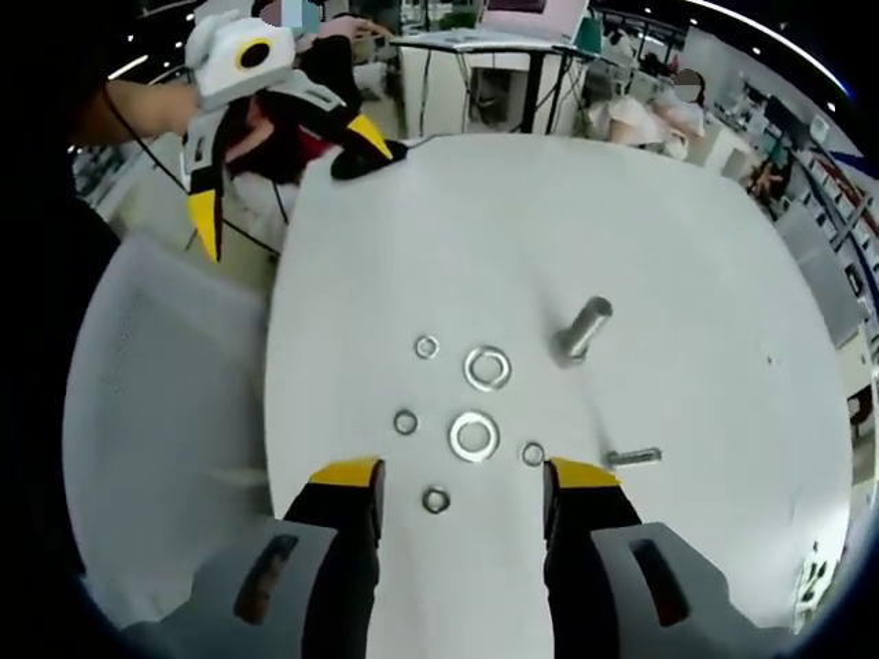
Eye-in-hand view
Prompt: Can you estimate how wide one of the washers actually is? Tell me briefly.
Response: 0.035 m, roughly.

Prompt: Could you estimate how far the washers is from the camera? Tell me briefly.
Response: Somewhere near 0.190 m.

